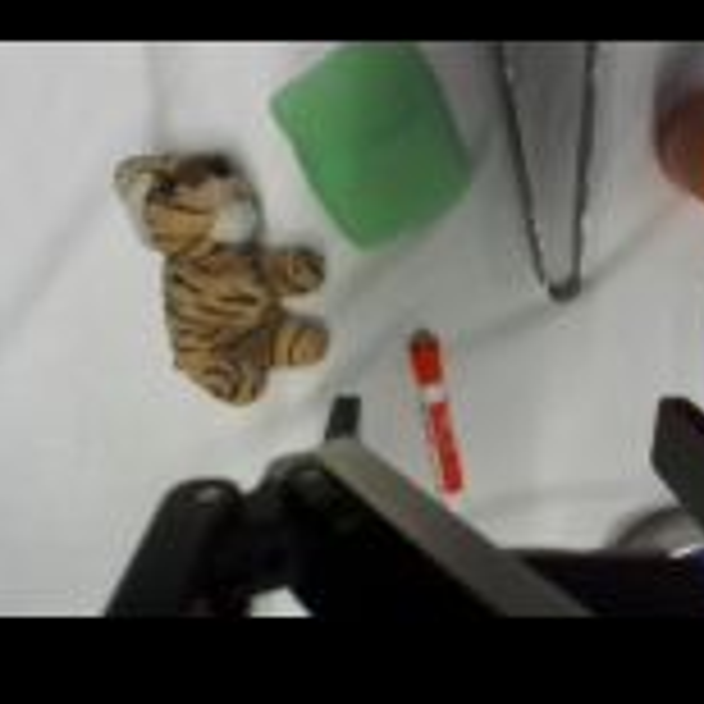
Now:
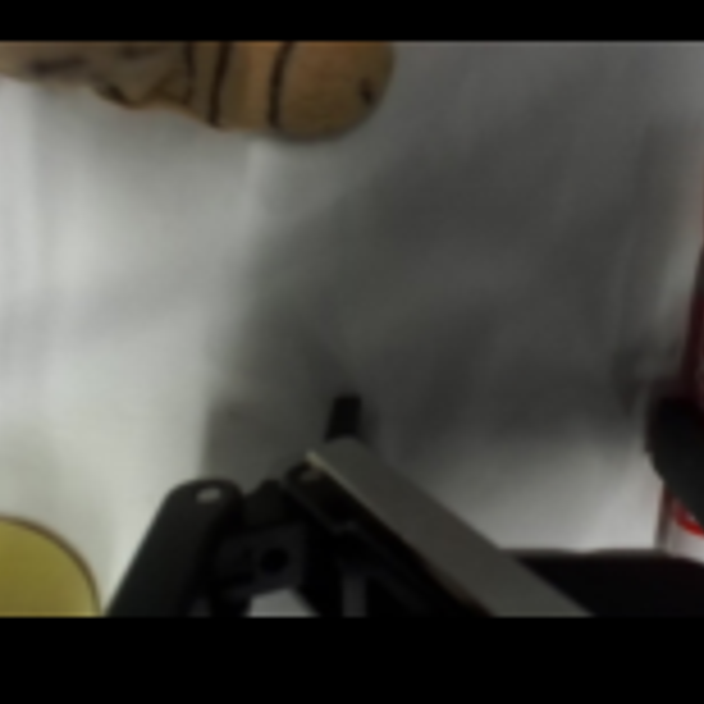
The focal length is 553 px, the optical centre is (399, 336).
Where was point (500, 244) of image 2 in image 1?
[382, 382]
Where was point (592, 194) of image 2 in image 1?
[413, 359]
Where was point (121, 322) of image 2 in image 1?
[251, 432]
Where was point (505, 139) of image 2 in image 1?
[374, 346]
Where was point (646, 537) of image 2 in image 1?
[475, 484]
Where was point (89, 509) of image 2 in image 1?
hidden
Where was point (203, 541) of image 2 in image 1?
on the gripper
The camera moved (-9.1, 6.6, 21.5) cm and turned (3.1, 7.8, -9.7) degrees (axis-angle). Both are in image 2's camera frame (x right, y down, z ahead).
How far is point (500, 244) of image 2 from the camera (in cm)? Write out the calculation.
Match in image 1: (382, 382)
Lens distortion: small
With the camera's turn undone = (382, 382) rotated by (-3.1, -7.8, 9.7) degrees = (296, 403)
Parallax in x = 296 − 500 = -204 px
Pixels from centre = 296 − 399 = -103 px
Depth = (focal length × move right − pixels from centre × move ahead) ÷ parallax = (553 × (-9.1) − (-103) × 21.5) ÷ (-204) = (-5032.3 − (-2214.5)) ÷ (-204) = -2817.8 ÷ (-204) = 13.8 cm
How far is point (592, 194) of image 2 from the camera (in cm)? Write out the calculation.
Match in image 1: (413, 359)
Lens distortion: small
With the camera's turn undone = (413, 359) rotated by (-3.1, -7.8, 9.7) degrees = (331, 385)
Parallax in x = 331 − 592 = -261 px
Pixels from centre = 331 − 399 = -68 px
Depth = (focal length × move right − pixels from centre × move ahead) ÷ parallax = (553 × (-9.1) − (-68) × 21.5) ÷ (-261) = (-5032.3 − (-1462)) ÷ (-261) = -3570.3 ÷ (-261) = 13.7 cm
